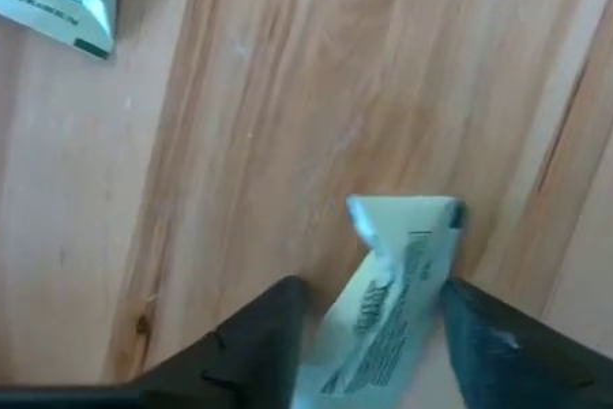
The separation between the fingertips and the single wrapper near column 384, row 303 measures 1.6 centimetres.
